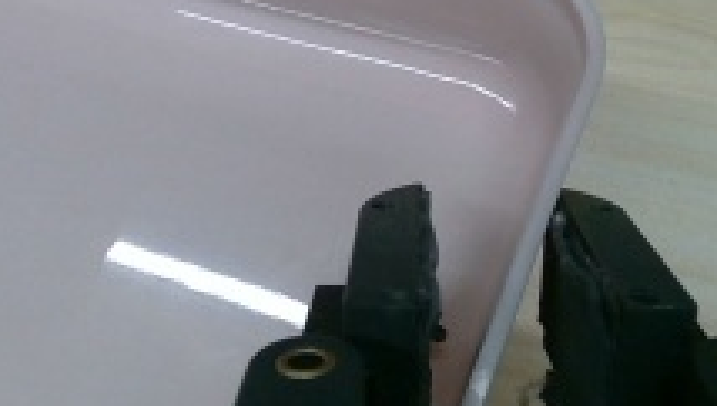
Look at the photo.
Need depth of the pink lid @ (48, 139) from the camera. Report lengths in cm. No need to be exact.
about 20 centimeters
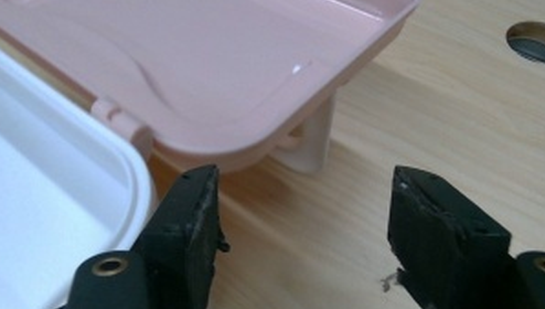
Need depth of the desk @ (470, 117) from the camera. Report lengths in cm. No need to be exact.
about 28 centimeters
